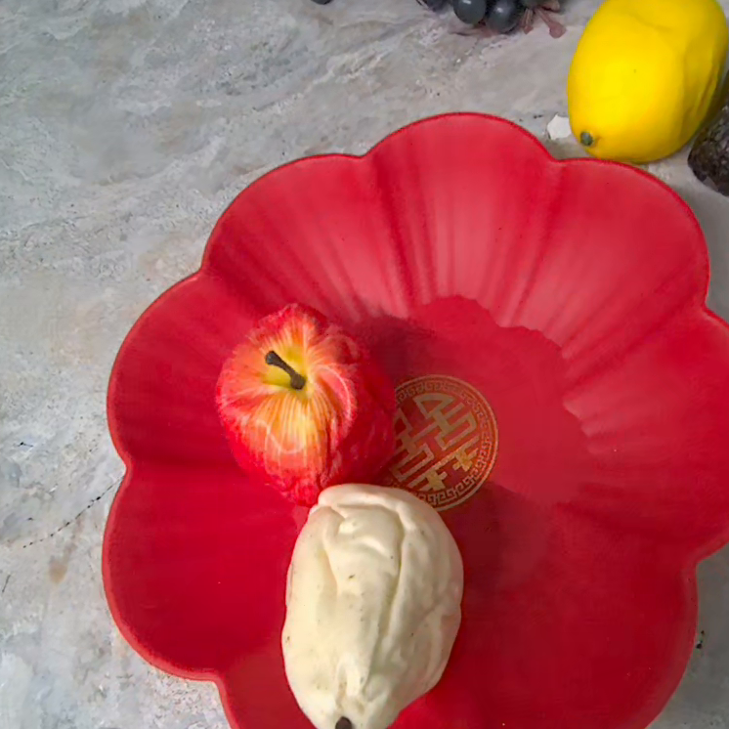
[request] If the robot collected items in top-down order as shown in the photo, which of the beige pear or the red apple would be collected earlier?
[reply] the red apple
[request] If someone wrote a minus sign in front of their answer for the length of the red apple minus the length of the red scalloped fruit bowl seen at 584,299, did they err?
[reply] no
